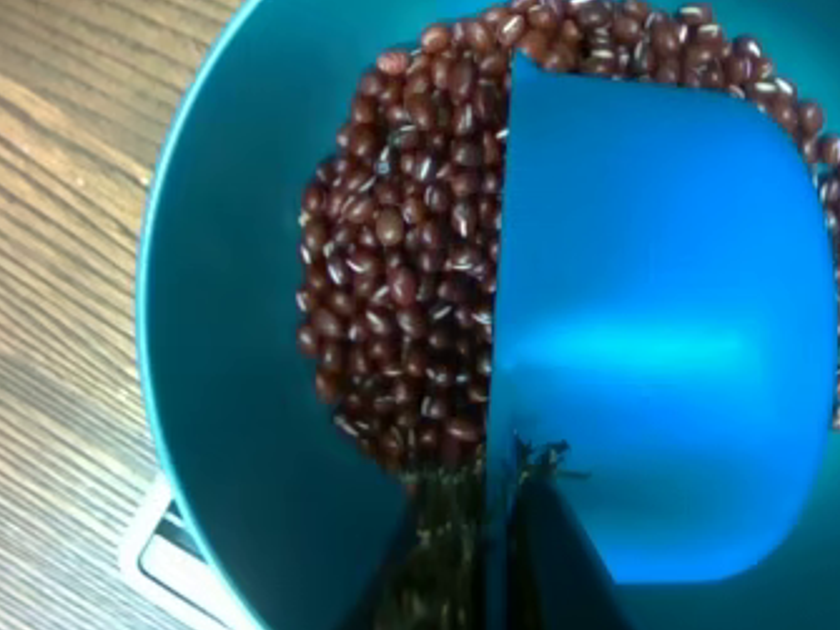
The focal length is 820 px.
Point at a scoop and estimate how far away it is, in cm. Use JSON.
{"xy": [663, 297], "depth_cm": 10.2}
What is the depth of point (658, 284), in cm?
10.2
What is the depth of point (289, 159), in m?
0.17
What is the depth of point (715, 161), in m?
0.11
